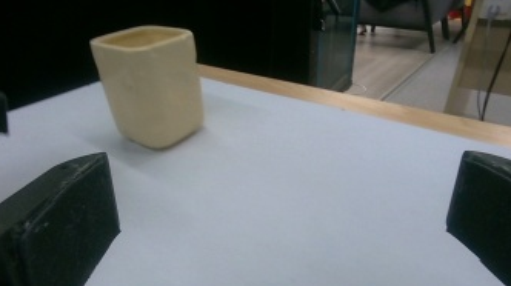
- I need the width of the cup. I need it in cm.
- roughly 10.1cm
- What's the range from the camera to the cup (cm)?
- roughly 30.5cm
